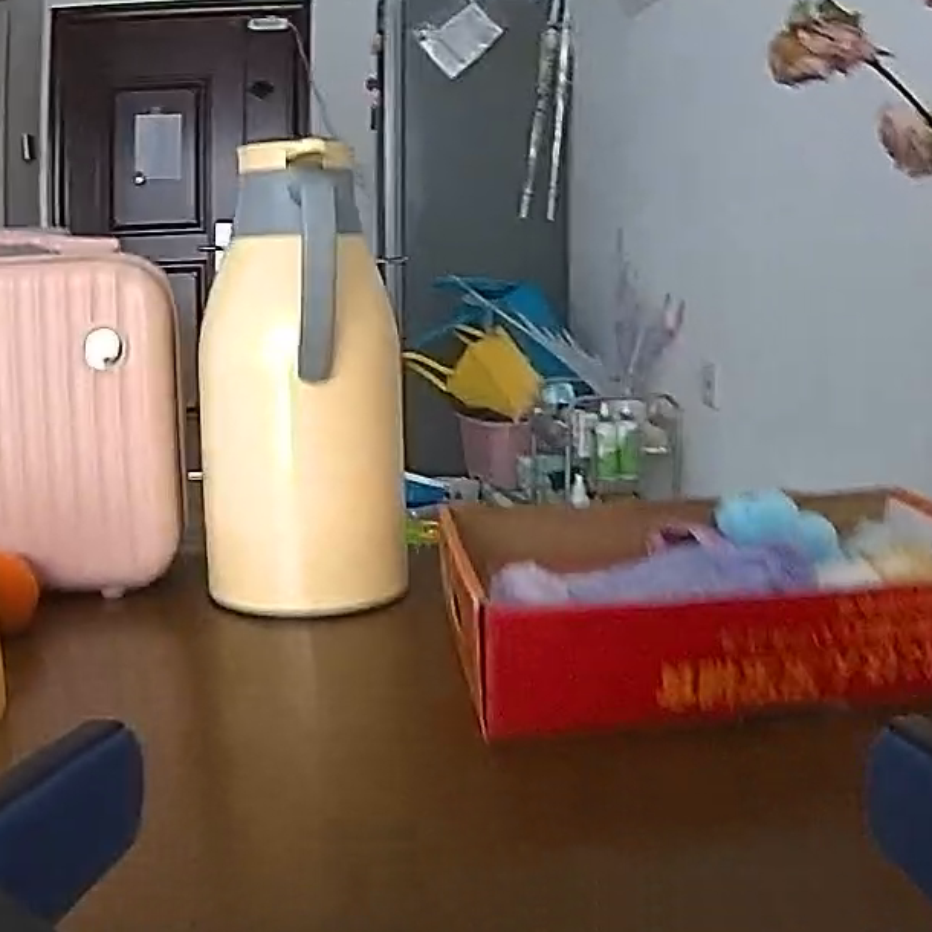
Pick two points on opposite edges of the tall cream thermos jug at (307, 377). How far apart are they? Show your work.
True size ~ 13.1 cm
Edge pixels: (200, 382), (397, 374)
Size in pixels = sqrt((397 - 200)**2 + (382 - 374)**2) = 197 px
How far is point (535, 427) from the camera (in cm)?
271.9
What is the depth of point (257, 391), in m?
0.721
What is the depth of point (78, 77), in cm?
462.3
